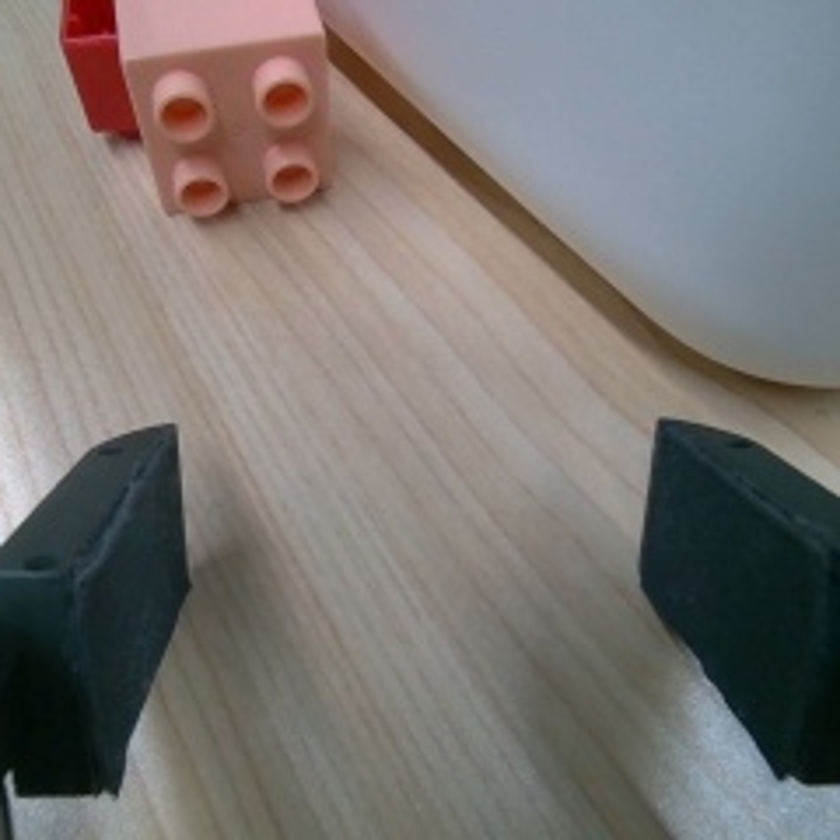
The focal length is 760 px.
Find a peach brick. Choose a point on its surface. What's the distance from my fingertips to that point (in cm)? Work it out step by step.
Where the fingertips would meet: at (412, 464), depth: about 11.2 cm
Peach brick: at (225, 96), depth: about 12.4 cm
Forward = object depth - fingertip depth = 12.4 - 11.2 = 1.2 cm
Right of the fingertips: about -2.9 cm
Down from the fingertips: about -5.9 cm
Total distance = sqrt(forward^2 + right^2 + down^2) = sqrt(1.2^2 + (-2.9)^2 + (-5.9)^2) = 6.7 cm
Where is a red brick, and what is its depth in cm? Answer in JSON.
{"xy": [92, 61], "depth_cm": 13.5}
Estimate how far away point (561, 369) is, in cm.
12.4
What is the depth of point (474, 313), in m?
0.130
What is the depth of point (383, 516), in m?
0.111
